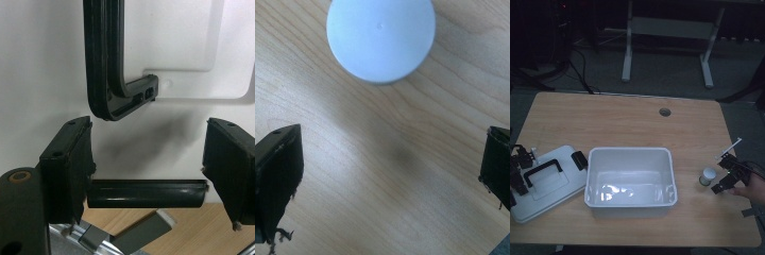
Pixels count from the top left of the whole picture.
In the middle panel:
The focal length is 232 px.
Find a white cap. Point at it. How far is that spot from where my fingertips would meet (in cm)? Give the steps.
Where the fingertips would meet: pixel (387, 140), depth ≈ 11.2 cm
White cap: pixel (382, 36), depth ≈ 8.5 cm
Forward = object depth - fingertip depth = 8.5 - 11.2 = -2.7 cm
Right of the fingertips ≈ -0.4 cm
Down from the fingertips ≈ -4.0 cm
Straight-line distance = sqrt(forward^2 + right^2 + down^2) = sqrt((-2.7)^2 + (-0.4)^2 + (-4.0)^2) = 4.8 cm
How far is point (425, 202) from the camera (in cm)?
15.0
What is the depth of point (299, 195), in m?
0.15
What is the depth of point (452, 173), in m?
0.15
